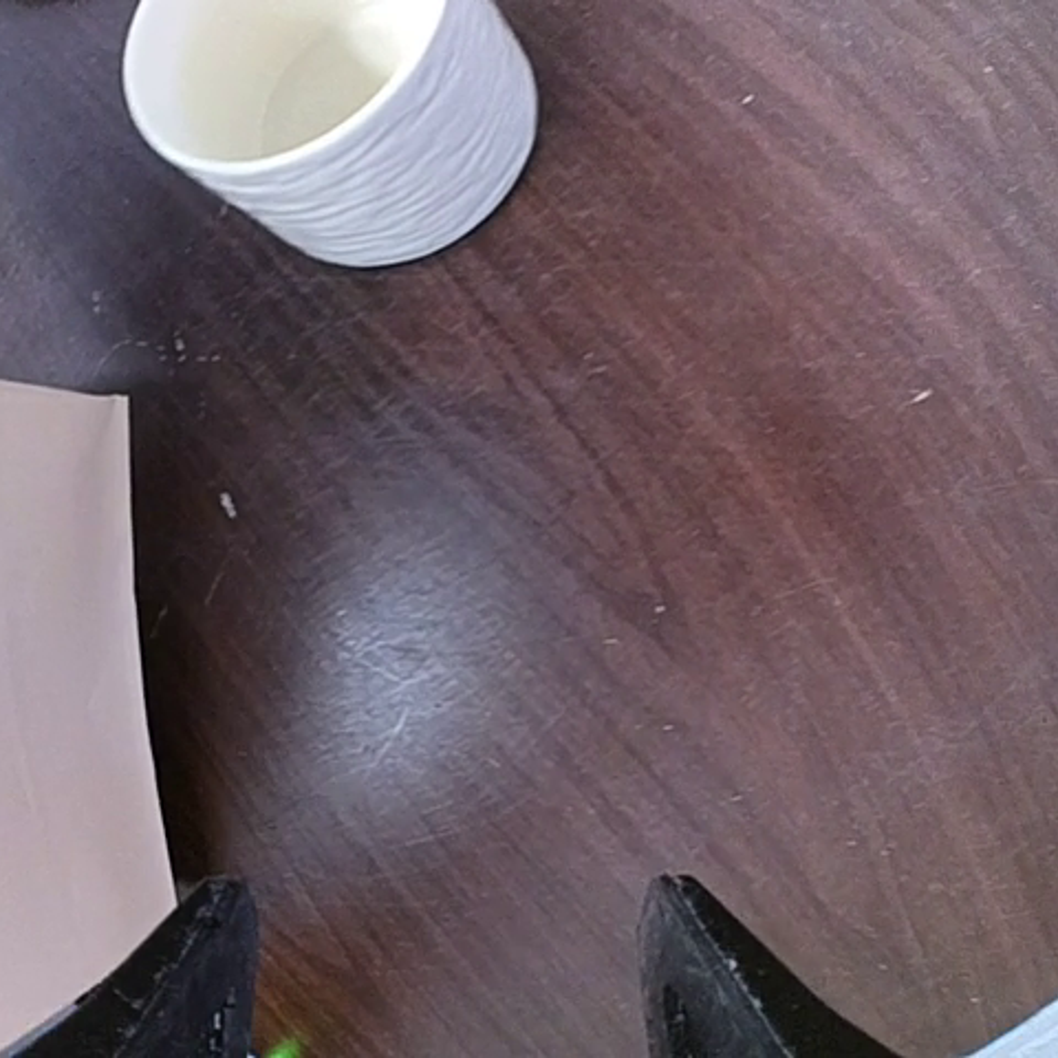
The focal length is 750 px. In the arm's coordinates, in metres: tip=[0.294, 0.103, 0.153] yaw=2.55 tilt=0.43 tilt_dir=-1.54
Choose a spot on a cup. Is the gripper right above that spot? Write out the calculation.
Cup: pixel (366, 126)
Where the gripper would land: (563, 663)
Gap right in the picture ≈ -0.030 m
Gap up in the picture ≈ 0.136 m
Picture right, in the arm's axes = (cos(yaw), sin(yaw)) = (cos(2.55), sin(2.55)) = (-0.830, 0.558)
Picture up, in the arm's axes = (-sin(yaw), cos(yaw)) = (-0.558, -0.830)
Move = gap right · picture right + gap up · picture up = -0.030 · (-0.830, 0.558) + 0.136 · (-0.558, -0.830) = (-0.051, -0.130) m
Goal = tip + move = (0.294, 0.103) + (-0.051, -0.130) = (0.243, -0.027) m
Length of the move = √((-0.051)² + (-0.130)²) = 0.140 m
Lined up (within 0.02 m)? 0.140 ≥ 0.02, so no
